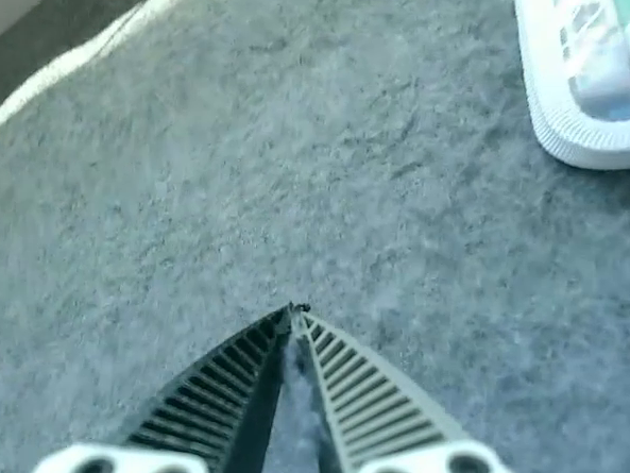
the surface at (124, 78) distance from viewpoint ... 29.2 cm
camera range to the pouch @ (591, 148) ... 16.2 cm
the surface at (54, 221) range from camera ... 26.4 cm
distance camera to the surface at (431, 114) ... 19.3 cm
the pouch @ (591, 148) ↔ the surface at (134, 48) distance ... 26.2 cm
